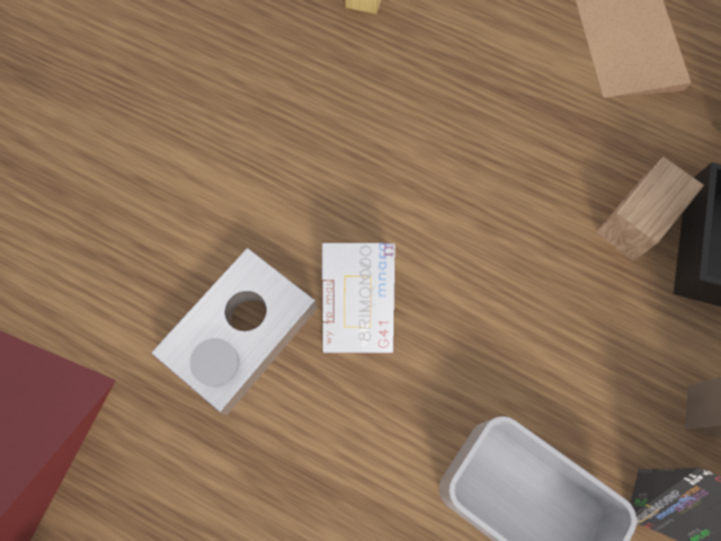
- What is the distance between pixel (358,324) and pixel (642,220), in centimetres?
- about 17.7 cm
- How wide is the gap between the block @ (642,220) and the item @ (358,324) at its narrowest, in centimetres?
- about 13.3 cm
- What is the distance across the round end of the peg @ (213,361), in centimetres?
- about 2.6 cm
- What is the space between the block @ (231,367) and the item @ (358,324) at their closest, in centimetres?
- about 0.5 cm
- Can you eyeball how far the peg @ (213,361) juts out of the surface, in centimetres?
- about 0.7 cm
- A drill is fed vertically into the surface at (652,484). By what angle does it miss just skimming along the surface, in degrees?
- about 0 deg
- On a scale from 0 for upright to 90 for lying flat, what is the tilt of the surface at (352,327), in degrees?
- about 59 deg
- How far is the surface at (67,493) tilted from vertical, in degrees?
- about 90 deg
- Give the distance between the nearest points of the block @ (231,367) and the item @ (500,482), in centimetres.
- about 11.5 cm
